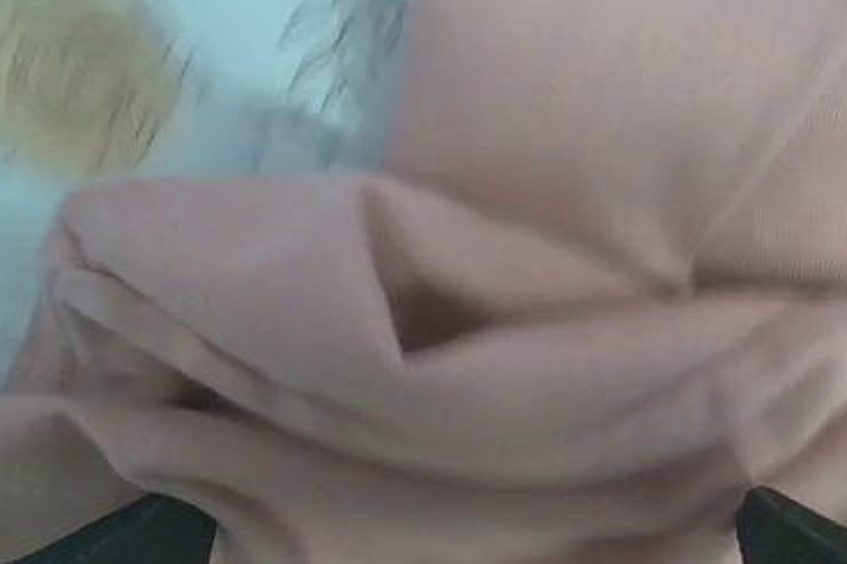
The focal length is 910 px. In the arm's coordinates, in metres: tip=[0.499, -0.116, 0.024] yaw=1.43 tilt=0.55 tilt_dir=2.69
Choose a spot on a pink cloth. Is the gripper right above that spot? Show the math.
Pink cloth: at (795, 187)
Where the gripper would land: (468, 506)
Error right in the picture ≈ 0.051 m
Error up in the picture ≈ 0.051 m
Picture right, in the arm's axes = (cos(yaw), sin(yaw)) = (cos(1.43), sin(1.43)) = (0.140, 0.990)
Picture up, in the arm's axes = (-sin(yaw), cos(yaw)) = (-0.990, 0.140)
Move = error right × picture right + error up × picture up = 0.051 × (0.140, 0.990) + 0.051 × (-0.990, 0.140) = (-0.043, 0.058) m
Goal = tip + move = (0.499, -0.116) + (-0.043, 0.058) = (0.456, -0.058) m
Length of the move = √((-0.043)² + 0.058²) = 0.072 m
Lined up (within 0.02 m)? 0.072 ≥ 0.02, so no
